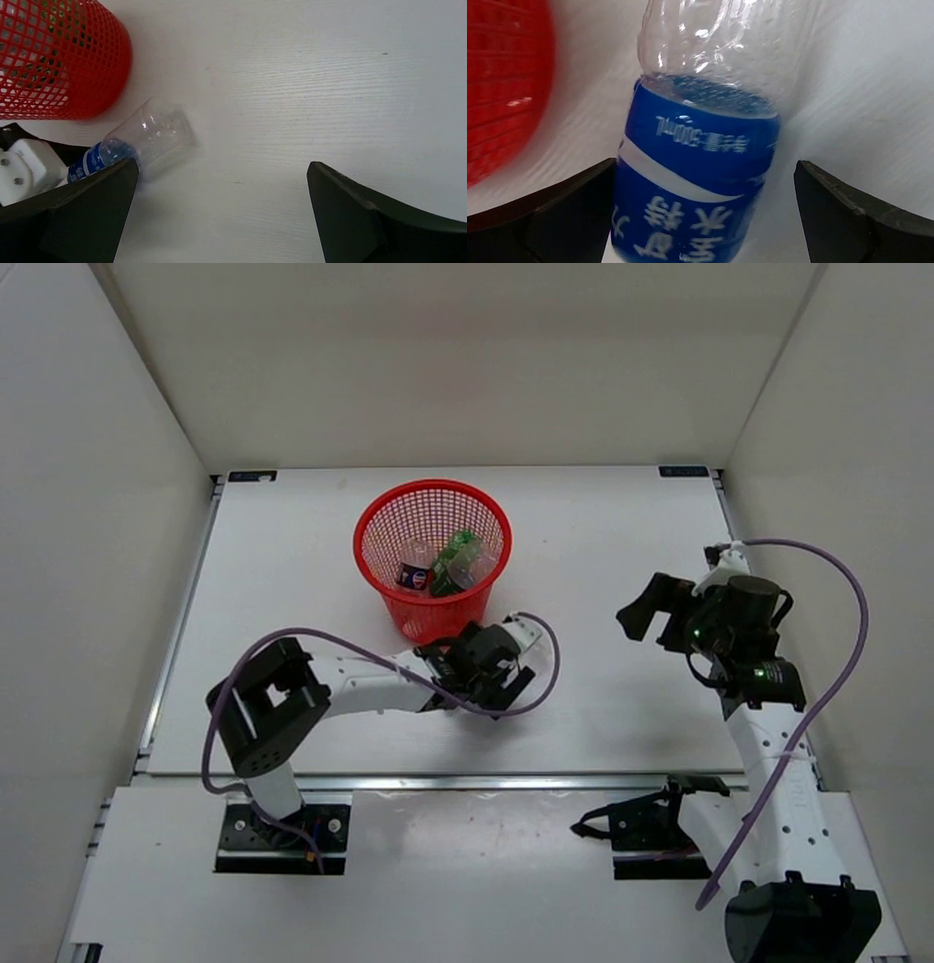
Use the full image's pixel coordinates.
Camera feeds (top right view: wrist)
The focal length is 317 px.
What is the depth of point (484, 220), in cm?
7.7
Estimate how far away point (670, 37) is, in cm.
15.0
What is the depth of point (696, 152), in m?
0.105
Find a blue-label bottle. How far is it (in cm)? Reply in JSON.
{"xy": [696, 192], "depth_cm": 10.9}
